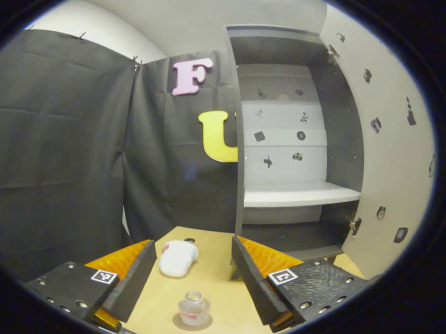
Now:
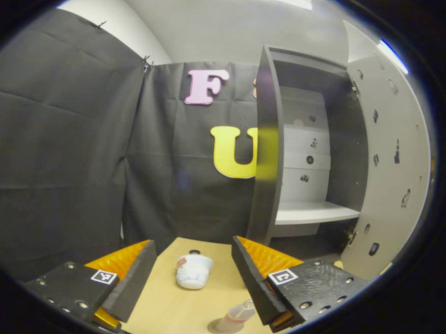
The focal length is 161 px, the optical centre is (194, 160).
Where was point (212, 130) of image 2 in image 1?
[200, 117]
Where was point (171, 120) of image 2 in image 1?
[161, 113]
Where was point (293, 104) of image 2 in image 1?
[273, 80]
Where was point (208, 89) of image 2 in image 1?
[193, 78]
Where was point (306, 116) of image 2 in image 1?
[292, 91]
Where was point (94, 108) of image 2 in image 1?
[87, 111]
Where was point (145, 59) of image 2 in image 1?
[134, 59]
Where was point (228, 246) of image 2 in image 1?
[225, 236]
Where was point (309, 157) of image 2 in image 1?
[300, 133]
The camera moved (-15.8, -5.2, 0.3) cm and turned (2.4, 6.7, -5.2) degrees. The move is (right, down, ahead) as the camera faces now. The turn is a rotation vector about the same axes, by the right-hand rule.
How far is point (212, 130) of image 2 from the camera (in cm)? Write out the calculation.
Same point in image 1: (200, 117)
Lens distortion: too large to triangulate
Estimated depth ≈ 94.5 cm
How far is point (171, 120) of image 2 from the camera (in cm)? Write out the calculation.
Same point in image 1: (161, 113)
Lens distortion: too large to triangulate
Estimated depth ≈ 100.7 cm
